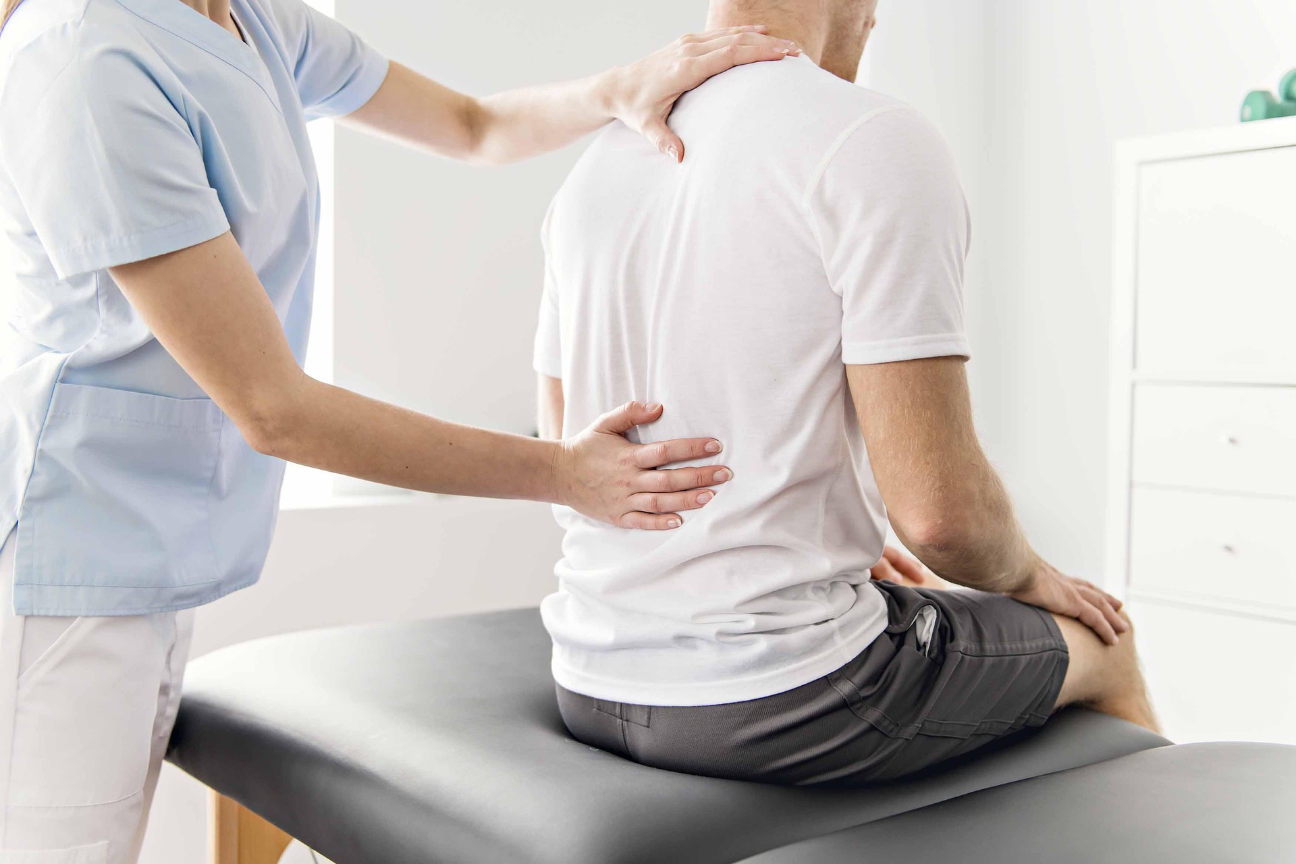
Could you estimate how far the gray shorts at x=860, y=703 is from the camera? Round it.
About 5 feet.
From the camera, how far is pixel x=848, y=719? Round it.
Maybe 5 feet.
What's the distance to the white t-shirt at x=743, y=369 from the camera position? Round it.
Estimated at 5 feet.
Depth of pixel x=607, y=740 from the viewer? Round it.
Around 5 feet.
